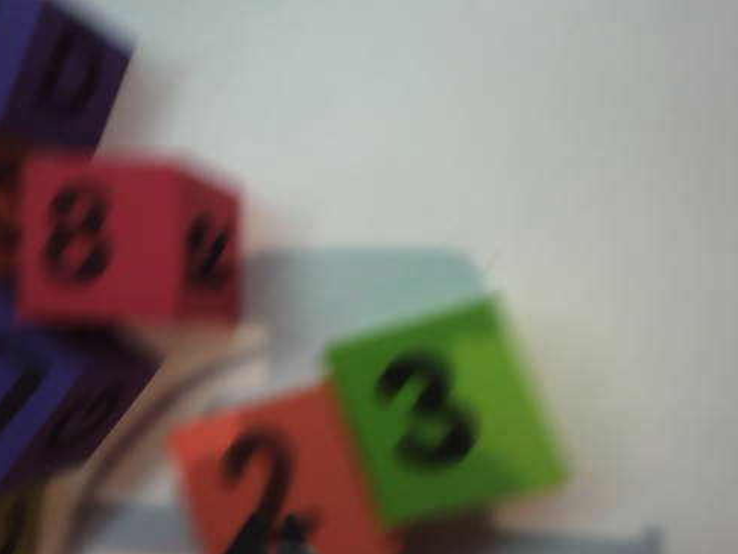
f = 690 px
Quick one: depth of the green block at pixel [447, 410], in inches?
6.8 in
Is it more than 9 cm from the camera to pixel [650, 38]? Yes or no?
Yes
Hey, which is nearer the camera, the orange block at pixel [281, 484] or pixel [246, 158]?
The orange block at pixel [281, 484]
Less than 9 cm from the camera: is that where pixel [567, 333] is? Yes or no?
No
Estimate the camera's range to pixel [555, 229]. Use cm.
22.0 cm
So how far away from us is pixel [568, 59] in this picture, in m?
0.224 m
